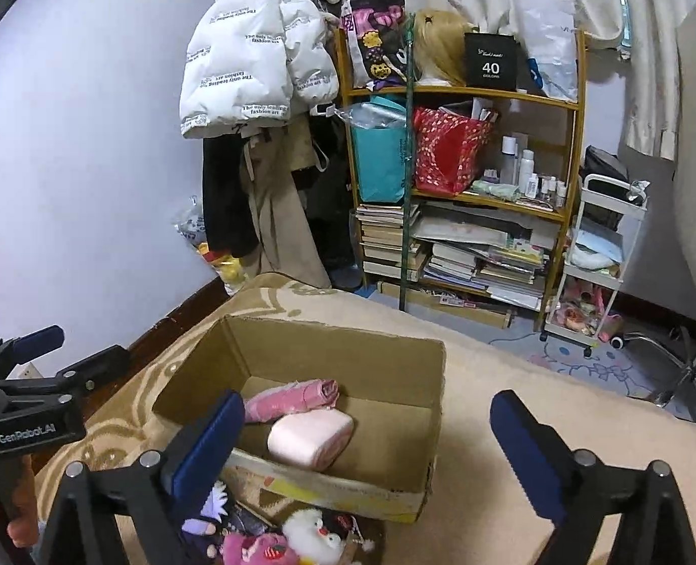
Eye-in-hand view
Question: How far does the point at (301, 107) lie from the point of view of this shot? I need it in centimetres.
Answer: Around 80.9 cm.

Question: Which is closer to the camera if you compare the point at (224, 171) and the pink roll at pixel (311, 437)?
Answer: That's the pink roll at pixel (311, 437).

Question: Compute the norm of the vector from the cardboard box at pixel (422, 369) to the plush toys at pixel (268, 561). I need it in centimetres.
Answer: I'd say 23.0 cm.

